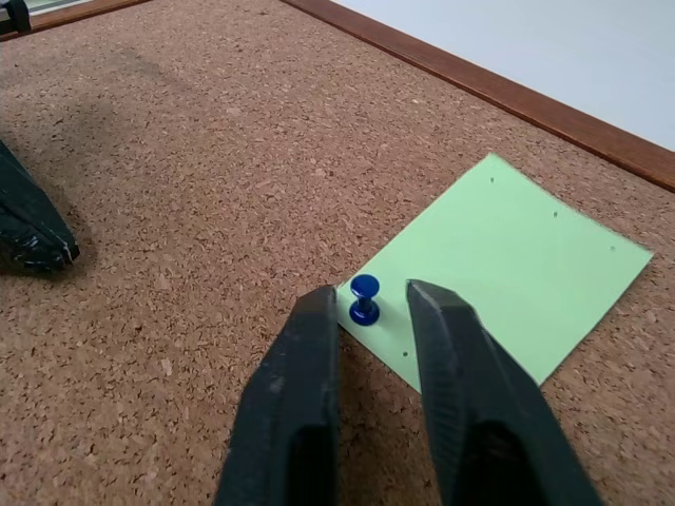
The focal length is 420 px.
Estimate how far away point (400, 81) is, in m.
0.178
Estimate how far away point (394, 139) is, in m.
0.152
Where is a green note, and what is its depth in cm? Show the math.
Position in the image: (507, 258)
Opposite edges: (415, 217), (569, 354)
Span in pixels = sqrt((569 - 415)**2 + (354 - 217)**2) = 206 px
Real span ~ 5.4 cm
Distance = focal length * real span / span in pixels = 420 * 5.4 / 206 = 11.0 cm
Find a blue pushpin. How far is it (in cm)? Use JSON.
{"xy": [365, 300], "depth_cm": 9.9}
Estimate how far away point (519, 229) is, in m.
0.122
